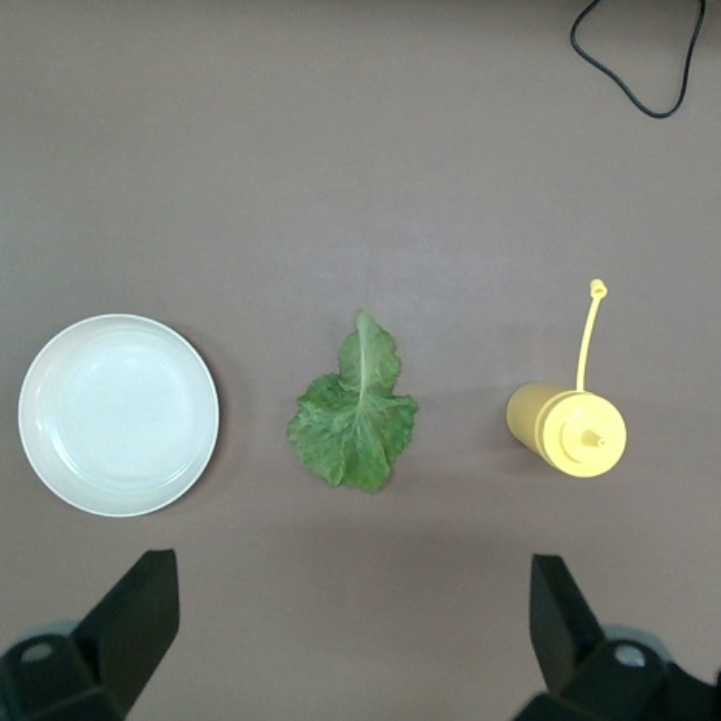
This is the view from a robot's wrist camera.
From the camera, how far is the green lettuce leaf? [cm] 58.3 cm.
Measure the width of the cream-white plate from the image. [cm] 19.3 cm.
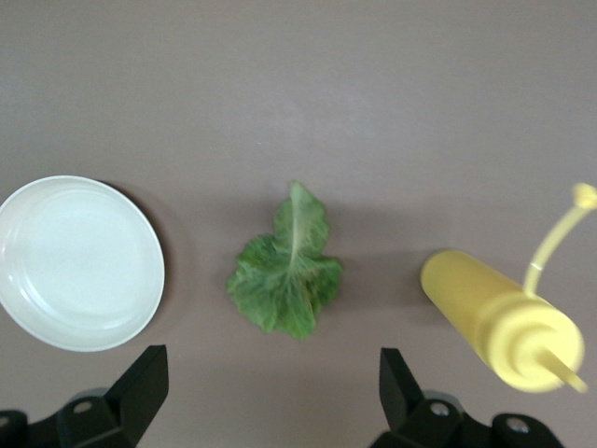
From the camera, how far is the green lettuce leaf? [cm] 39.2 cm.
Measure the width of the green lettuce leaf from the image. [cm] 10.9 cm.
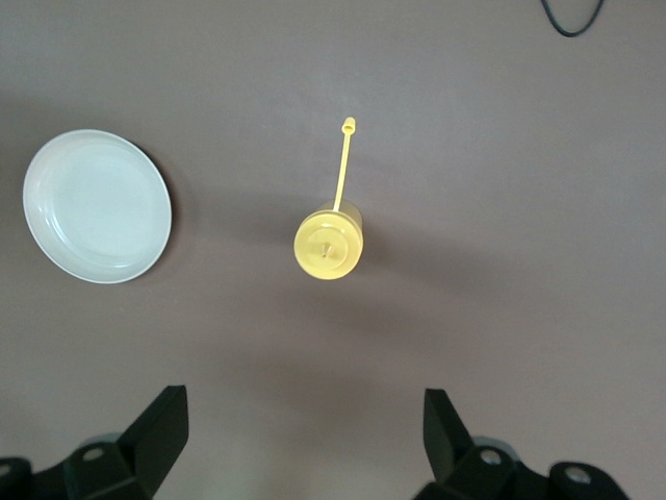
From the camera, how far is the cream-white plate? [cm] 52.9 cm.
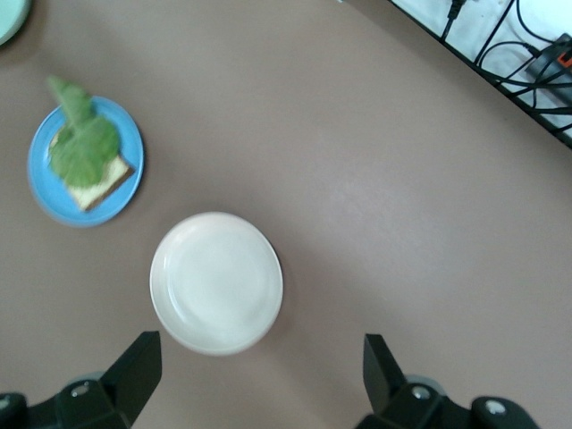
From the camera, how far is the blue plate at (48, 189)? [cm] 54.5 cm.
